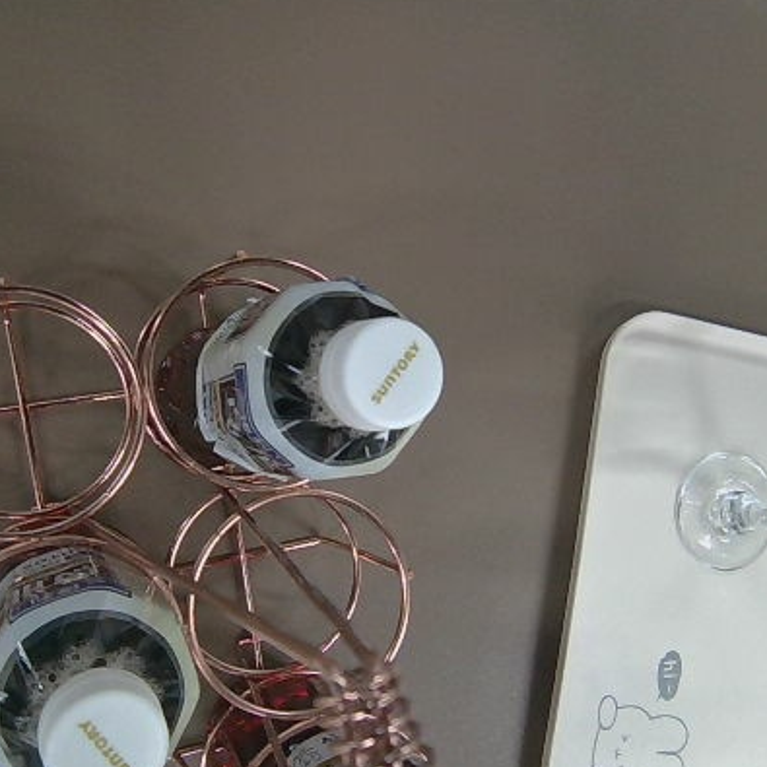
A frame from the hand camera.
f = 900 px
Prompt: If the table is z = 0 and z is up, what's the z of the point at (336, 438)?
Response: ~0.153 m

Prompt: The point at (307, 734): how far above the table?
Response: ~0.062 m

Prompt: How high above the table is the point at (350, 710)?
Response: ~0.167 m

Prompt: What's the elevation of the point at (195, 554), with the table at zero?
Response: ~0.000 m

